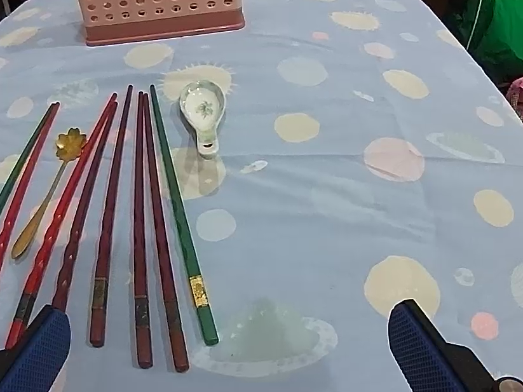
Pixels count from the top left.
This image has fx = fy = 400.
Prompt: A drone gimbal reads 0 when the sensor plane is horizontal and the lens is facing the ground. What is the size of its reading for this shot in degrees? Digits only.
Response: 40

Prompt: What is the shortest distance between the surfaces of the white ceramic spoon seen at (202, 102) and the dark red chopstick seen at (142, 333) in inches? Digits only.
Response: 1.2

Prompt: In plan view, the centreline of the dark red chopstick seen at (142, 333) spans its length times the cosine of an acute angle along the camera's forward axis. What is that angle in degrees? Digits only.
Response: 14

